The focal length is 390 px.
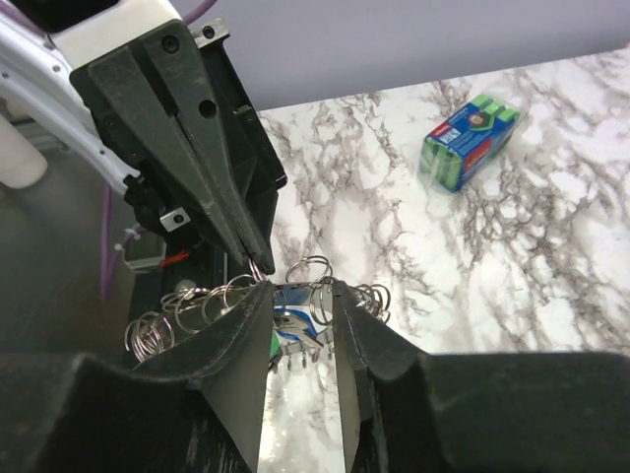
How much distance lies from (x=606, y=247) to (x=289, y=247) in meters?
0.40

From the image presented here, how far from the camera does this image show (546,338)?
430 millimetres

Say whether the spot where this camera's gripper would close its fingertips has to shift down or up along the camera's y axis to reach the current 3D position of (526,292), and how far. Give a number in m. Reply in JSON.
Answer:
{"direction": "down", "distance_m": 0.045}

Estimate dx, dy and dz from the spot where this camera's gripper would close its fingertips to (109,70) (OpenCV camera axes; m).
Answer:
(-0.087, -0.095, 0.022)

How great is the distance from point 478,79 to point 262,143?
0.59m

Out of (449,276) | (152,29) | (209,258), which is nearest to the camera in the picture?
(152,29)

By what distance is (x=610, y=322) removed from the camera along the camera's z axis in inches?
16.93

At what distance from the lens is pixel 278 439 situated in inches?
16.13

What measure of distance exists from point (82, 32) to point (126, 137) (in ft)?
0.16

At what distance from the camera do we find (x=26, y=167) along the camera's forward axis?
2.108 feet

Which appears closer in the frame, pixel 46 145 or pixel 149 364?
pixel 149 364

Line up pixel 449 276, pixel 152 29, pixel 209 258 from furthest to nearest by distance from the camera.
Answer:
pixel 209 258 > pixel 449 276 > pixel 152 29

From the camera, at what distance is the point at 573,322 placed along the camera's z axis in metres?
0.44

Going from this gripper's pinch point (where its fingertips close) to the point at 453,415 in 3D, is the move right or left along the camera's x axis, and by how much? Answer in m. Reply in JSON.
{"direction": "right", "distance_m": 0.017}

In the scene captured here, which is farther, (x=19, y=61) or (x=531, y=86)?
(x=531, y=86)

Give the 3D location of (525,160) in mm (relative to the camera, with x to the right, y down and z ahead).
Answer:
(305, -115, 565)

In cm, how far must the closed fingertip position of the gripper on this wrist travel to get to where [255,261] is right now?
2.6

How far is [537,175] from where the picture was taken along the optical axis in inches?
21.57

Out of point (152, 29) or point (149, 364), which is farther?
point (152, 29)

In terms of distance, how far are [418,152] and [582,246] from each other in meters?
0.26

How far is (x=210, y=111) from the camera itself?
0.593ft

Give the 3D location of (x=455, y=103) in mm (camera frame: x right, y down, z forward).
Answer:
(231, -225, 644)

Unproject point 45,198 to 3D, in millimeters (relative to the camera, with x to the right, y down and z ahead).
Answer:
(-457, -67, 643)

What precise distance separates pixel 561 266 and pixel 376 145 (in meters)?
0.31

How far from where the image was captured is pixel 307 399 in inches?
16.84

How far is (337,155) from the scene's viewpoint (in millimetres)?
616

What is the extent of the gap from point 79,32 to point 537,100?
0.66 metres
